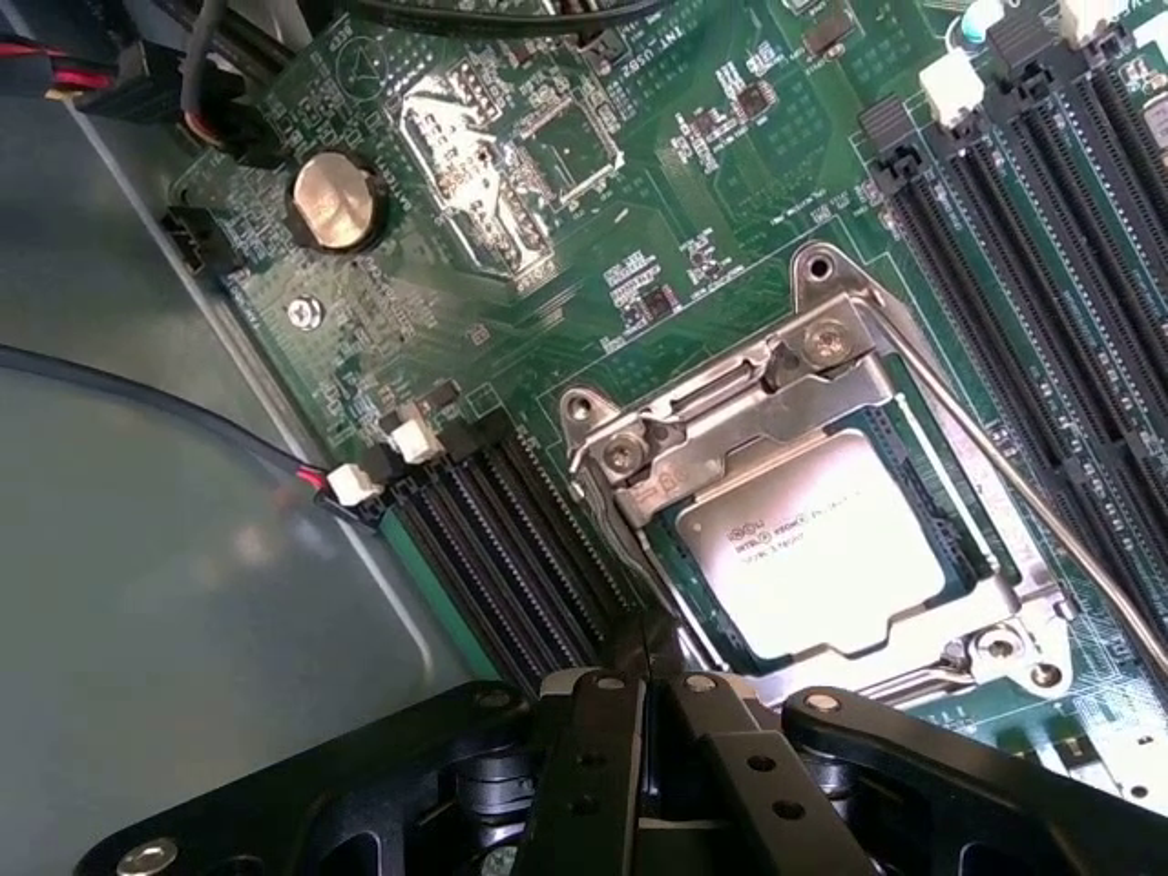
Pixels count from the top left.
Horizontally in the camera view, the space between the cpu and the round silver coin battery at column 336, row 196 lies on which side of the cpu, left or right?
left

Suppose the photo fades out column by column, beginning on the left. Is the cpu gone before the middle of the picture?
no

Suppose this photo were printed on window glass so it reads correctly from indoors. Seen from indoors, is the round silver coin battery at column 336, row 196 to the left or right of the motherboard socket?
left

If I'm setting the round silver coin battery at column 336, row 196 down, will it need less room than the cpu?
yes

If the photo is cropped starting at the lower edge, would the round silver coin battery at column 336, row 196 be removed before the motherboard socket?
no

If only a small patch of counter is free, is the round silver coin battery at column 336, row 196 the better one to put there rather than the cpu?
yes

